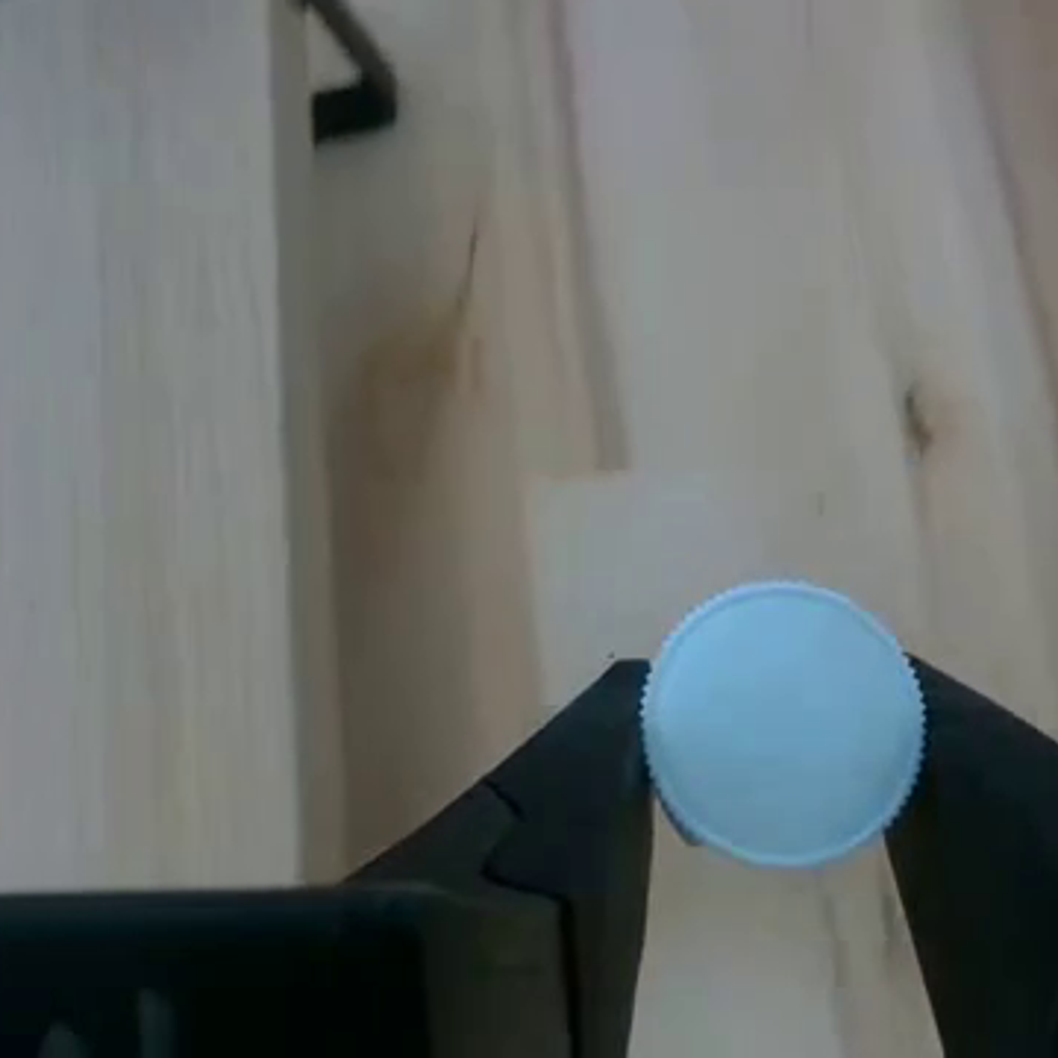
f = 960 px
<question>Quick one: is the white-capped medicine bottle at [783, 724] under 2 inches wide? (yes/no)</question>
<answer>Yes</answer>
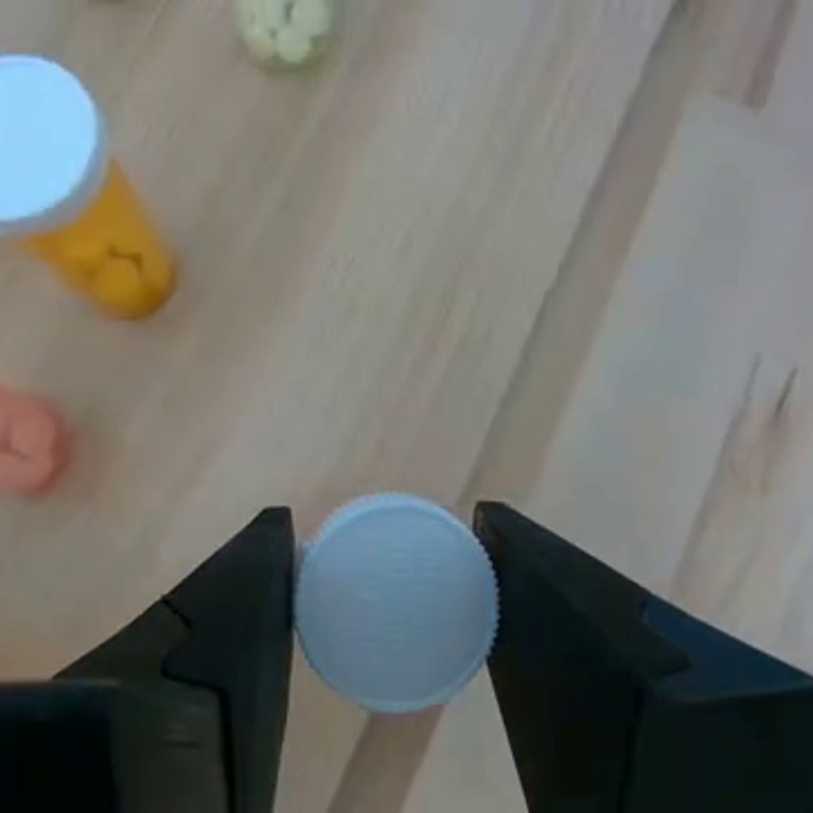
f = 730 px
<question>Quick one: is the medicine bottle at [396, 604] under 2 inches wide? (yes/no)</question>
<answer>Yes</answer>
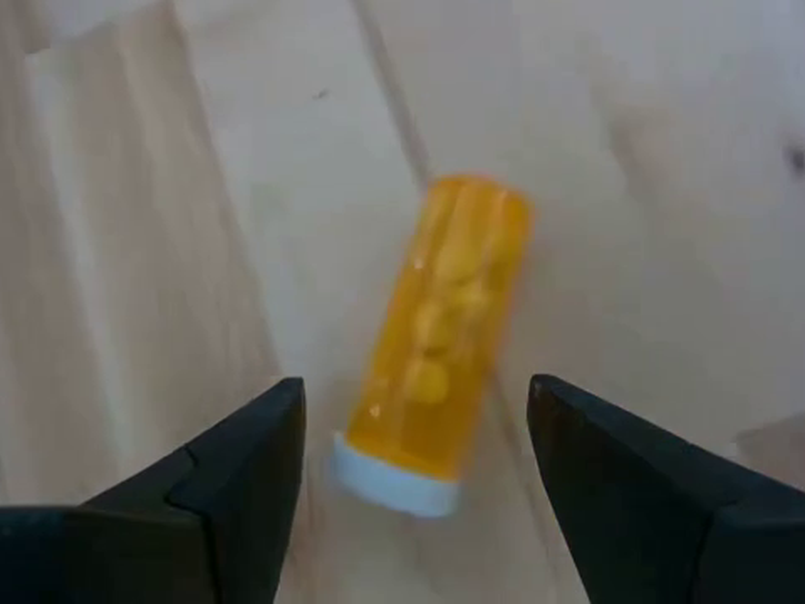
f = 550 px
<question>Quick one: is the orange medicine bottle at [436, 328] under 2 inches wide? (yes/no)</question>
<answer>Yes</answer>
